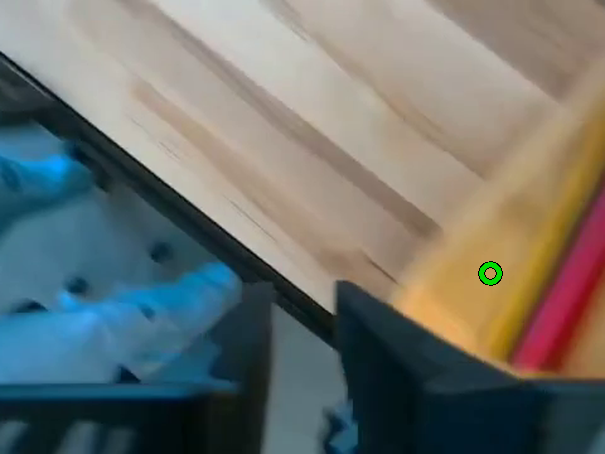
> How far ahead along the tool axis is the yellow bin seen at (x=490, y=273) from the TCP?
12.9 centimeters
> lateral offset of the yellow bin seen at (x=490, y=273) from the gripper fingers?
right 12.5 centimeters
